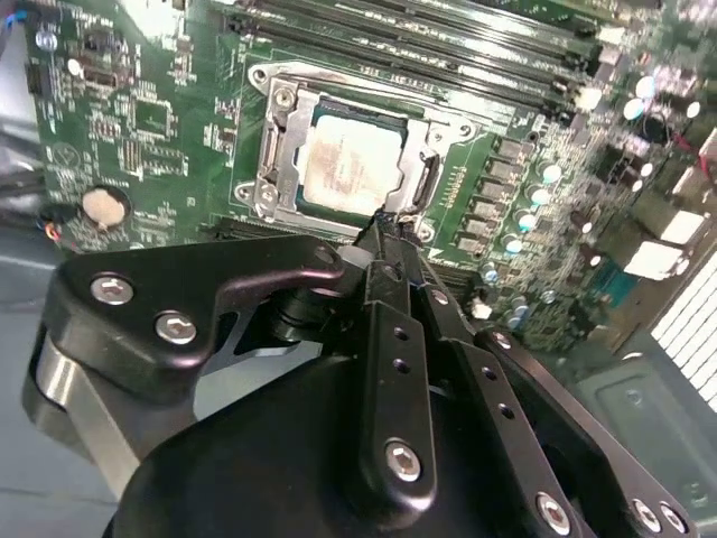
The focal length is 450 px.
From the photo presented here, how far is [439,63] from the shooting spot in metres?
0.185

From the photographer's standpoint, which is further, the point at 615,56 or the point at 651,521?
the point at 615,56

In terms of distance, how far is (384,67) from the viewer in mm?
186

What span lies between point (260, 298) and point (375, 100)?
129 millimetres

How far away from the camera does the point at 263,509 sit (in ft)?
0.179

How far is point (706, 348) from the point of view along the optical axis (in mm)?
190

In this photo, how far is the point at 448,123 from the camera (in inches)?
7.82

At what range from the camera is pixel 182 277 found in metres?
0.080

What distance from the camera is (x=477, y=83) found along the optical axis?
0.624ft

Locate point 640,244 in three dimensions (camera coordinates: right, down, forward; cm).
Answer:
(13.1, -1.0, 20.3)

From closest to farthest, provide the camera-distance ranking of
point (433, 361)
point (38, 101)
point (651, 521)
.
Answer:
point (651, 521), point (433, 361), point (38, 101)

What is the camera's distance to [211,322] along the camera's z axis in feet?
0.243

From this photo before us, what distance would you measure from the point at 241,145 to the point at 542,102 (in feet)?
0.447

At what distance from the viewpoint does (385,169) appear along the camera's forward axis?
0.673 feet

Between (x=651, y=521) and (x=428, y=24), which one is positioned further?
(x=428, y=24)

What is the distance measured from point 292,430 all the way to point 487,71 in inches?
6.86

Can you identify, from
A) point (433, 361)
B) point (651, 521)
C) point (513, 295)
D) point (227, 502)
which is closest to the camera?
point (227, 502)

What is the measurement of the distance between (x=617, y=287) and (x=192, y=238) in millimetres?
229

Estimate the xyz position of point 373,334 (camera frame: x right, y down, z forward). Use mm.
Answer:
(3, 13, 88)

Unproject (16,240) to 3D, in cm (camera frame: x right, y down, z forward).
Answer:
(-18.8, -1.5, 24.3)

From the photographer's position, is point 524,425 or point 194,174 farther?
point 194,174

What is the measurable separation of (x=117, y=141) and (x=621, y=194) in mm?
244

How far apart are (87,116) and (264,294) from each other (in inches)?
6.42
